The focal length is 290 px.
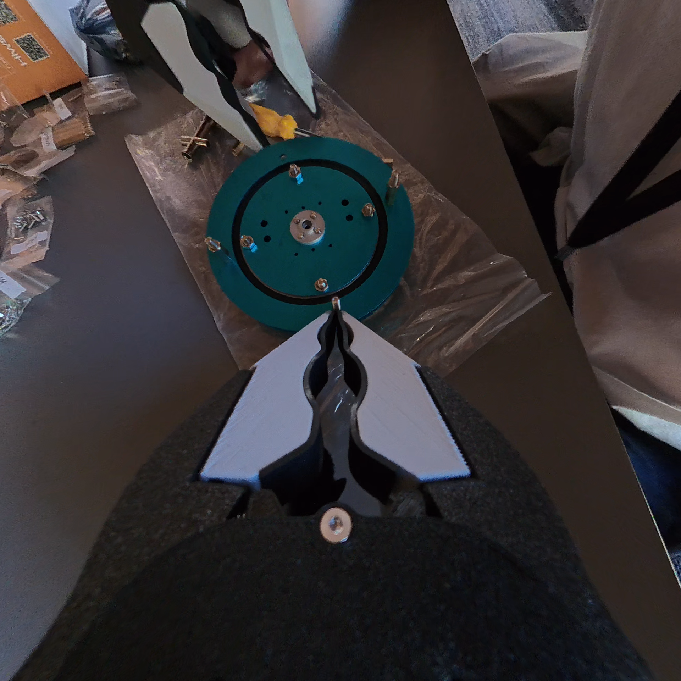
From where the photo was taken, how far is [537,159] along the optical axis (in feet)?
1.20

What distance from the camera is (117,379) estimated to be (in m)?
0.18

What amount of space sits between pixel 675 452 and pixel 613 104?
12.05 inches

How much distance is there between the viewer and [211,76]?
16.6 centimetres

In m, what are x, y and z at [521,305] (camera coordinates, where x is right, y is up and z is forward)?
(0.106, 0.020, 0.168)

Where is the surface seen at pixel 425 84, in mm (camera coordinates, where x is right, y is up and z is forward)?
(71, 214, 239)

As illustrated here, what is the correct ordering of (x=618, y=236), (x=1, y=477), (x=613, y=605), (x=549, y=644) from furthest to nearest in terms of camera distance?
1. (x=618, y=236)
2. (x=1, y=477)
3. (x=613, y=605)
4. (x=549, y=644)

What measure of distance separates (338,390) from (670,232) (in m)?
0.22

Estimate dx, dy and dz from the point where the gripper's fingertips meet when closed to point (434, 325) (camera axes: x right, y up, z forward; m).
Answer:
(0.056, -0.006, 0.016)

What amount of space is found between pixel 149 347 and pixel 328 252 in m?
0.13

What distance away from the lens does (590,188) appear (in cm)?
22.6

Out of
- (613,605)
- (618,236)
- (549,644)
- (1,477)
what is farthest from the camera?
(618,236)

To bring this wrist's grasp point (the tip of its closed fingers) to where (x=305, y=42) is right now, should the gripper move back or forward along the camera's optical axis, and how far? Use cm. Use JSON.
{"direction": "forward", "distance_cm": 12.2}

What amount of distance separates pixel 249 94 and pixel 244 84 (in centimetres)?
3.7

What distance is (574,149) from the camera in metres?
0.25

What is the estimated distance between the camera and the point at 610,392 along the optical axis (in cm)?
25.9

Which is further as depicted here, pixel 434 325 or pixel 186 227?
pixel 186 227

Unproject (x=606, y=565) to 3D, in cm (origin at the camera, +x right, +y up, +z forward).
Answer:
(11.7, -9.9, 12.5)

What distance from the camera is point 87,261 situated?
0.21m

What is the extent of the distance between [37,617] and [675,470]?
1.568 ft

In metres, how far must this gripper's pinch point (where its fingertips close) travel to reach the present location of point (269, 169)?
0.10

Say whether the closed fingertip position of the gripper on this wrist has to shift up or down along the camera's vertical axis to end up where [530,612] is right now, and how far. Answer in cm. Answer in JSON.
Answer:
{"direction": "down", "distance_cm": 5.4}

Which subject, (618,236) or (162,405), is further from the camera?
(618,236)

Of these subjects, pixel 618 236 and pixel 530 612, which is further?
pixel 618 236

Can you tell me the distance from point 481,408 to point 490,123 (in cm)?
21.5

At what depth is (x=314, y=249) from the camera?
0.17m

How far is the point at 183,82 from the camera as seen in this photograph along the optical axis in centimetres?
17.1
